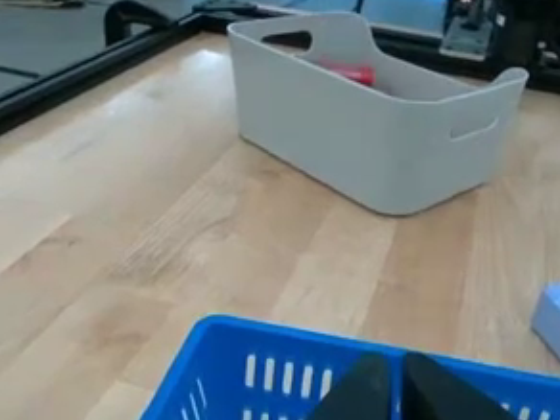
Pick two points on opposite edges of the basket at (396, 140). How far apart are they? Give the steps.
Real size: about 20.8 cm
Edge pixels: (233, 68), (499, 157)
Size in pixels = sqrt((499 - 233)^2 + (157 - 68)^2) = 280 px
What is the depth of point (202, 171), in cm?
45.0
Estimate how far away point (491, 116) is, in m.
0.42
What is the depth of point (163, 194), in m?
0.42
